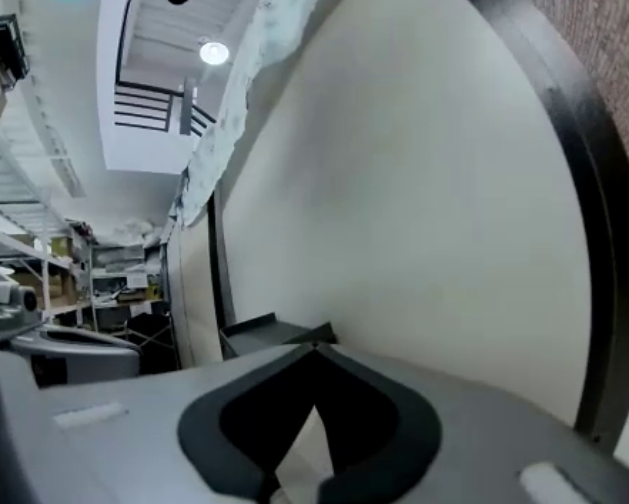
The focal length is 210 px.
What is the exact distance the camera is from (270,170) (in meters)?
0.355

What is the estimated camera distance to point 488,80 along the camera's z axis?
0.082 metres

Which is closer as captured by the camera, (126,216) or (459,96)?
(459,96)

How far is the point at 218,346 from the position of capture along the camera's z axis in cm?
79.8

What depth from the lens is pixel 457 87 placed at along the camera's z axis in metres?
0.099

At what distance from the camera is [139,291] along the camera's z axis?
2562 millimetres

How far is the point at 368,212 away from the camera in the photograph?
0.180 meters

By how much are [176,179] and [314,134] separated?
287.6 centimetres

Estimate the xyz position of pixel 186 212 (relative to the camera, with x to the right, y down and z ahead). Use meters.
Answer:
(-0.708, -0.212, 1.074)

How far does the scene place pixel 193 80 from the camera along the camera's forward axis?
2.768 meters

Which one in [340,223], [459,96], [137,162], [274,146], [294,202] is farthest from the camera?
[137,162]

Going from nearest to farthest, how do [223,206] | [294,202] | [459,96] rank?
[459,96]
[294,202]
[223,206]

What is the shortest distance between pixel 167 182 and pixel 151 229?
807 mm

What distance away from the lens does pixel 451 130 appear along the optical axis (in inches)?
4.32

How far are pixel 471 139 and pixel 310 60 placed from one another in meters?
0.242

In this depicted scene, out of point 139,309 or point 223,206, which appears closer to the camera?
point 223,206

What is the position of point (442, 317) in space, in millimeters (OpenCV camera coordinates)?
(87, 46, 132)

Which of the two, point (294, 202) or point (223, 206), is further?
point (223, 206)

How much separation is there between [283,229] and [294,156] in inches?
4.34

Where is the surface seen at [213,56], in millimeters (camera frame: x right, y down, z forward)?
(-1939, -3628, 2916)

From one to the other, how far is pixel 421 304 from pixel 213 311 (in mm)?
853

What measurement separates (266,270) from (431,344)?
0.328 metres

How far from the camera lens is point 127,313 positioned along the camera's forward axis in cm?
242.5
